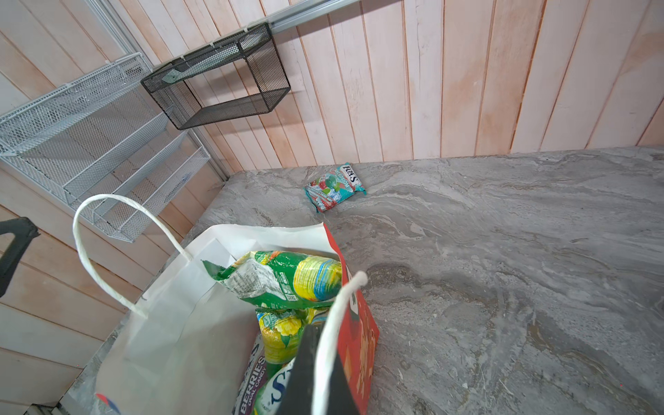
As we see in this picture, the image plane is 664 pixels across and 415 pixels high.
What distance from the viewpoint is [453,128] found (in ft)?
1.747

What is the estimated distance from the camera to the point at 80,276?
0.593 m

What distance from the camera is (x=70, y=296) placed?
1.891 feet

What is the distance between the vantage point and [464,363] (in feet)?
1.042

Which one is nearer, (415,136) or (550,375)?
(550,375)

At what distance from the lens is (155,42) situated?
65.0 cm

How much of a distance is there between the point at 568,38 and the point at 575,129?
0.169 meters

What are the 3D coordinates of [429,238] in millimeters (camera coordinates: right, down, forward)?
(224, 64, 456)

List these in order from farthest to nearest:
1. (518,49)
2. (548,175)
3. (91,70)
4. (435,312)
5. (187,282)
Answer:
(91,70), (548,175), (518,49), (435,312), (187,282)

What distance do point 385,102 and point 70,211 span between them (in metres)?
0.812

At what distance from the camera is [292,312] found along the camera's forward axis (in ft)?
0.830

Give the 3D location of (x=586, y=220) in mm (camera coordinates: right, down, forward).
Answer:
(448, 25, 382)

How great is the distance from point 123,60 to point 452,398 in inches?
38.72

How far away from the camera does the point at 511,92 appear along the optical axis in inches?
17.81

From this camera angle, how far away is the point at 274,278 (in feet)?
0.728

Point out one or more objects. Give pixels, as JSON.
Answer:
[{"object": "white cord handle", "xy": [334, 323]}]

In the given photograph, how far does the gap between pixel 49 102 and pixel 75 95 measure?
4.9 centimetres

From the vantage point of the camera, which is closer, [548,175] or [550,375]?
[550,375]
